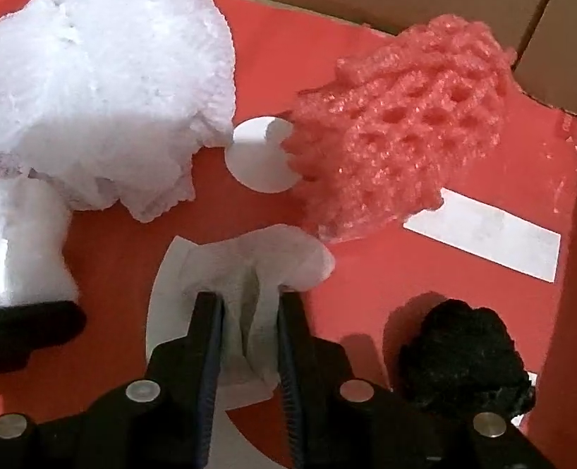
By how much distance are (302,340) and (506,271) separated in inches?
3.48

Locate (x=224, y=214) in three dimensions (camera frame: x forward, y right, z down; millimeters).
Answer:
(149, -22, -7)

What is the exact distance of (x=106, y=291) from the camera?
5.47 inches

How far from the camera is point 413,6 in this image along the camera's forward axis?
0.157 m

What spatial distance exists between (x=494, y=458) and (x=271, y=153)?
0.125m

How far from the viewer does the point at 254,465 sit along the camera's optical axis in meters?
0.122

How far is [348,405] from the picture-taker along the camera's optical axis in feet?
0.254

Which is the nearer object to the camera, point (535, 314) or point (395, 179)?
point (395, 179)

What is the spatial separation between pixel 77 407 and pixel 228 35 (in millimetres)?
130

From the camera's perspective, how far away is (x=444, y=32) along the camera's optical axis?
10.9cm

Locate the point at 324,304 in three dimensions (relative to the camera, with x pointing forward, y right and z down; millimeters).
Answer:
(141, 12, 23)

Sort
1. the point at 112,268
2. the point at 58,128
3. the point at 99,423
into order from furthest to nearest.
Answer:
the point at 112,268 → the point at 58,128 → the point at 99,423

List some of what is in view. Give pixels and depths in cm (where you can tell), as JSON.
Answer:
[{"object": "black fuzzy ball", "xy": [463, 367], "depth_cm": 10.6}, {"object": "white plastic-wrapped cotton wad", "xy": [22, 247], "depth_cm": 10.9}, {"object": "crumpled white tissue", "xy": [255, 268], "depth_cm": 13.1}, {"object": "pink foam net", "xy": [397, 140]}, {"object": "big white mesh bath pouf", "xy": [101, 84]}]

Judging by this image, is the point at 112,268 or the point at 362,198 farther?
the point at 112,268

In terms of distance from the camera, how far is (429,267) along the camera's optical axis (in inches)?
5.73

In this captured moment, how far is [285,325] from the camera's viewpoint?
10.7 cm

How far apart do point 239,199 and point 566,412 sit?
0.142m

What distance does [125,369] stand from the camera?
131 millimetres
